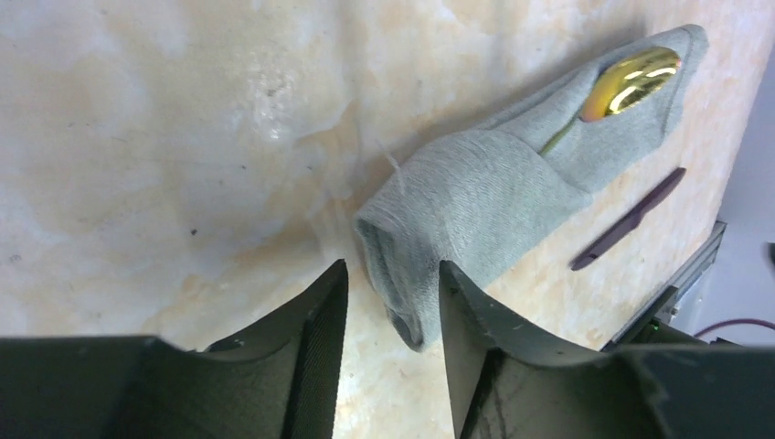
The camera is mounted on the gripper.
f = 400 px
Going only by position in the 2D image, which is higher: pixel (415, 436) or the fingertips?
The fingertips are higher in the 2D image.
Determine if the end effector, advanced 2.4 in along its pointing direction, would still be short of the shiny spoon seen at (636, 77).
Yes
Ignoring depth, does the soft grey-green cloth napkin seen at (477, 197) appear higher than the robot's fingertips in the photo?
Yes.
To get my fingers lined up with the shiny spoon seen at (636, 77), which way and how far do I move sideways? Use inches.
About 5.2 in to the right, I think.
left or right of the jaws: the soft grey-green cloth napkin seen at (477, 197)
Right for the soft grey-green cloth napkin seen at (477, 197).
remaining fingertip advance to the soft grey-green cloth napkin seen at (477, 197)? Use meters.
Roughly 0.026 m ahead of the tips.
